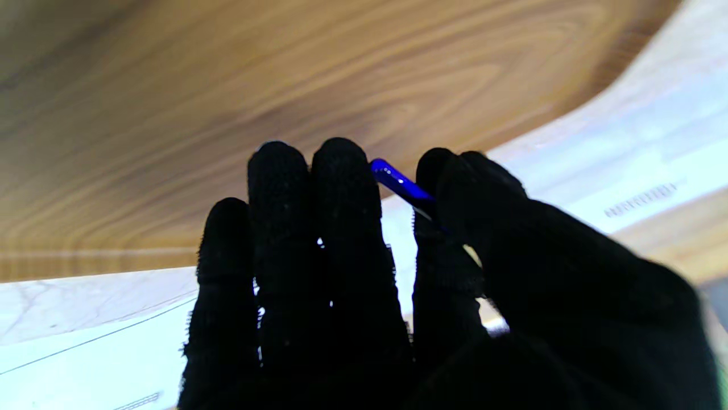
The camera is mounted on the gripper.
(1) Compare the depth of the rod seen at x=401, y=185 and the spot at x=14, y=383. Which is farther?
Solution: the spot at x=14, y=383
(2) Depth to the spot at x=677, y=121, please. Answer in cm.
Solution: 34 centimetres
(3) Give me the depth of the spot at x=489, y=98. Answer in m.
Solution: 0.16 metres
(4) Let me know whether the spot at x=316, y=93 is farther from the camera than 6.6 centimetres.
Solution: yes
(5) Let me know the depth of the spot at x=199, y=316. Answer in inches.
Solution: 4 inches
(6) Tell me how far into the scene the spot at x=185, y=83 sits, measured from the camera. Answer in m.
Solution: 0.09 metres
